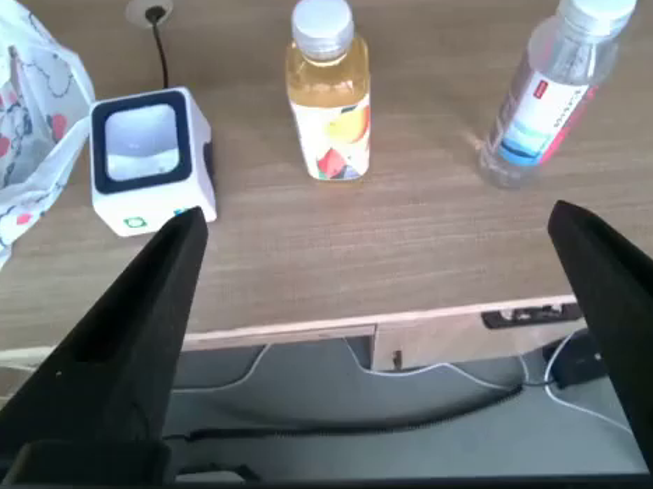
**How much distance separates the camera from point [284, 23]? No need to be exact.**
~550mm

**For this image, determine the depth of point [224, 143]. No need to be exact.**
~485mm

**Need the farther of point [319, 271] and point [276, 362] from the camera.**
point [276, 362]

